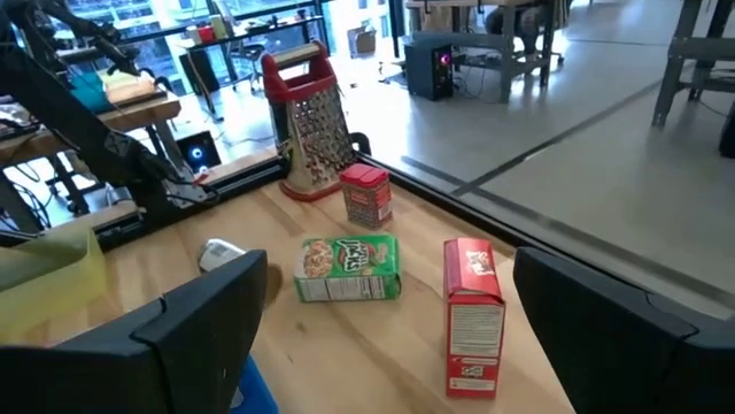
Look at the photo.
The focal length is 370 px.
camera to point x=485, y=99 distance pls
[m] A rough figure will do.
3.3m
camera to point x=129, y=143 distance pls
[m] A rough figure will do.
0.6m
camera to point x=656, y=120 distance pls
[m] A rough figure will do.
2.4m
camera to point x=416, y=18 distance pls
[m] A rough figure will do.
3.5m
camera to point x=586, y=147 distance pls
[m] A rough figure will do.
2.4m
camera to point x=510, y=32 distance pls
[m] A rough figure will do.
3.0m
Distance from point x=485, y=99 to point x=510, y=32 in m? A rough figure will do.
0.6m
